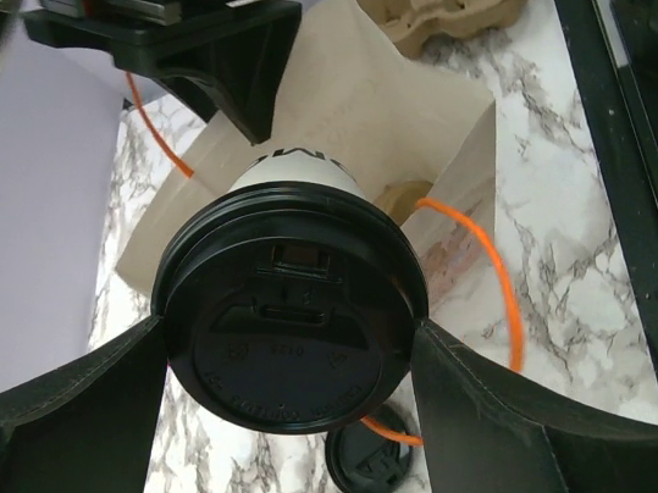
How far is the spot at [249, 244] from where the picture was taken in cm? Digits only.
12.2
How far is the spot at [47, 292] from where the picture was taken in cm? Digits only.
67.9
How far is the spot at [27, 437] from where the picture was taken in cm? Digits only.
6.9
